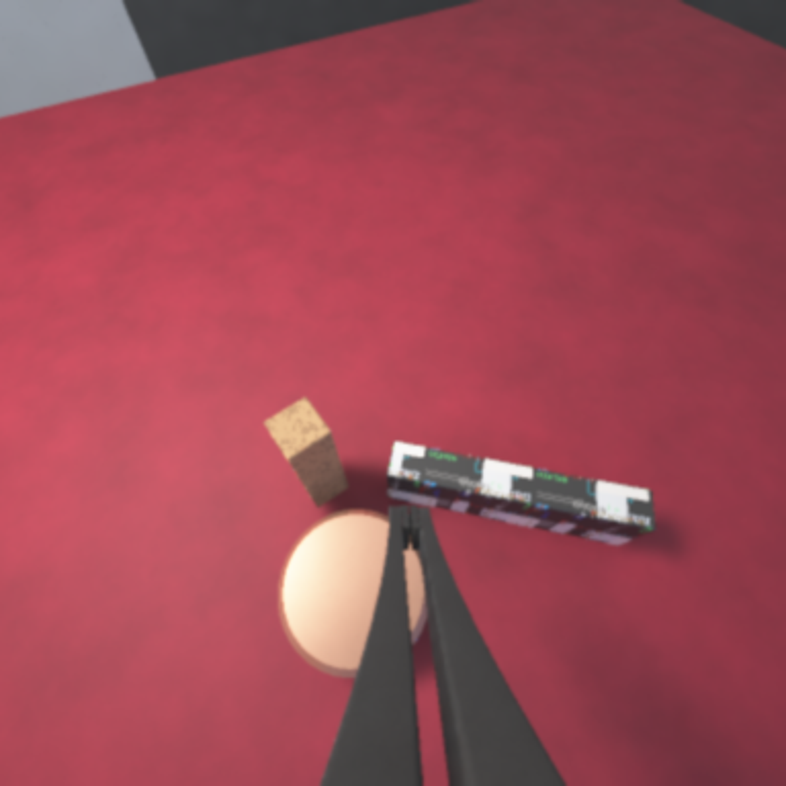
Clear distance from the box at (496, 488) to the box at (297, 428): 2.9 cm
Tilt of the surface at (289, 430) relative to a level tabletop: 0°
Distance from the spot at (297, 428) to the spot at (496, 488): 11.9 cm
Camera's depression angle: 60°
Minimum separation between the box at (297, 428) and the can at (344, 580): 1.6 cm
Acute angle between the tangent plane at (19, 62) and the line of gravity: 0°
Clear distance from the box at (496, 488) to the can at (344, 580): 1.9 cm
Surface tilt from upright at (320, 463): 0°
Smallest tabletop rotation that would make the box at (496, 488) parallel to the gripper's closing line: 11°
